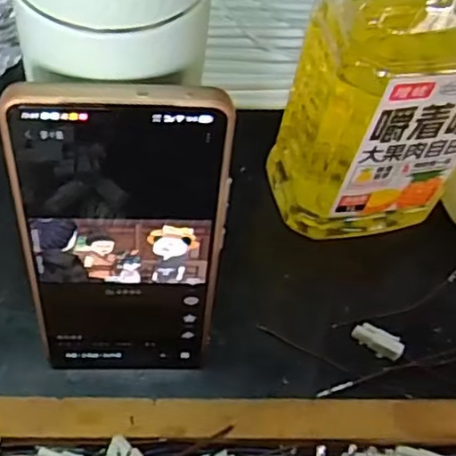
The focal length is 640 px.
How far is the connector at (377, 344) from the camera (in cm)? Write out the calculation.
Edges: (352, 329), (403, 355)
Physical size ≈ 3.0 cm
Apparent size = sqrt((403 - 352)^2 + (355 - 329)^2) = 57 px
Distance = focal length * physical size / apparent size = 640 * 3.0 / 57 = 33.7 cm
